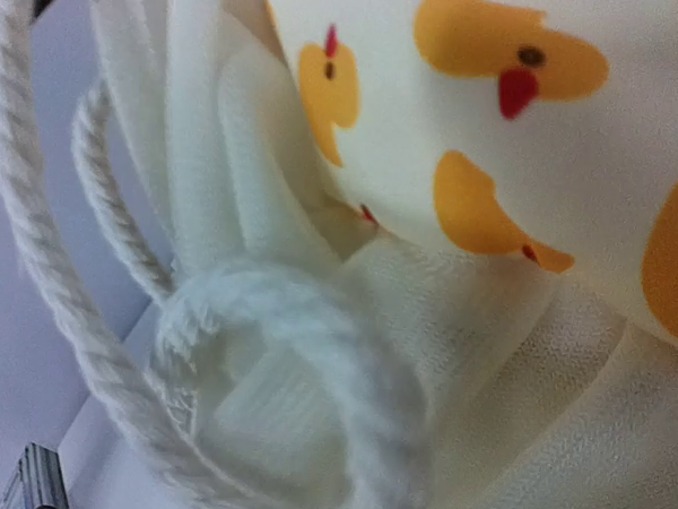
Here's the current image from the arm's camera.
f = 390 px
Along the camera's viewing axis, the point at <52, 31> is 27.1 centimetres out.
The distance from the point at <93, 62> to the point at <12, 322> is 29.4 centimetres.
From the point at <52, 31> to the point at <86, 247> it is 23.6 centimetres.
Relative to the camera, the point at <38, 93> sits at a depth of 28.4 centimetres.
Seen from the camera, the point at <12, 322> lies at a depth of 31.8 centimetres.
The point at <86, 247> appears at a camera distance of 36.1 centimetres.
